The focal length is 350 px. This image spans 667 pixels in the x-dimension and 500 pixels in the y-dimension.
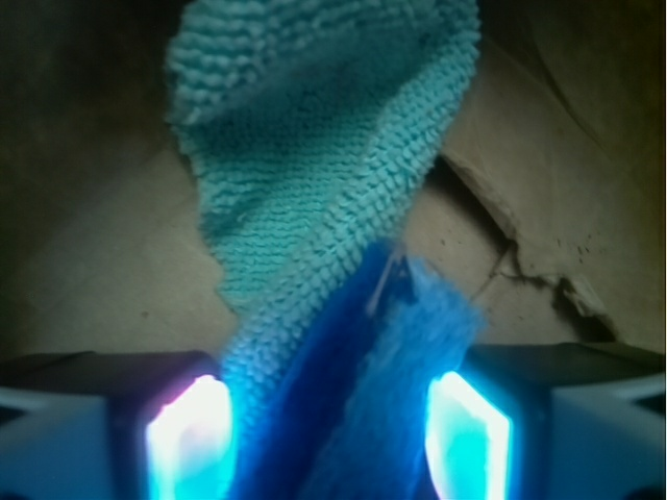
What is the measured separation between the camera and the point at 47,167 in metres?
0.063

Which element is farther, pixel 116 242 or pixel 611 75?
pixel 611 75

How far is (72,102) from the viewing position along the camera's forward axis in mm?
61

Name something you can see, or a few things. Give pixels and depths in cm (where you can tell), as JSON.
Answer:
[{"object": "blue sponge", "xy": [364, 397]}, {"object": "teal cloth", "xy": [313, 155], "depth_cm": 7.1}]

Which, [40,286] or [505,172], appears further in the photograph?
[505,172]

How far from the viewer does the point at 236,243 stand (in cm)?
7.4

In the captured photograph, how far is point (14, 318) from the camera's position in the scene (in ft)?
0.215

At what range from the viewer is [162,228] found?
0.242 feet

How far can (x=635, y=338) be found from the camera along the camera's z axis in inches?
3.35

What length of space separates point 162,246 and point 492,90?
100 mm

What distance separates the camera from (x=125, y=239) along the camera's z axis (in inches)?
2.82

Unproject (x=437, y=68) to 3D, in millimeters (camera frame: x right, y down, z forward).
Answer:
(23, -36, 65)

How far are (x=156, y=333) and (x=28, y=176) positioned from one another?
0.039m

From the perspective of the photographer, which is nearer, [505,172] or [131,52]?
[131,52]

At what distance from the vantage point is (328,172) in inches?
2.81

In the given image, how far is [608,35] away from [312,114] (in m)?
0.106

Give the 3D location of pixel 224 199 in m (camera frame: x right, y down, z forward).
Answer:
(-0.018, -0.011, 0.066)
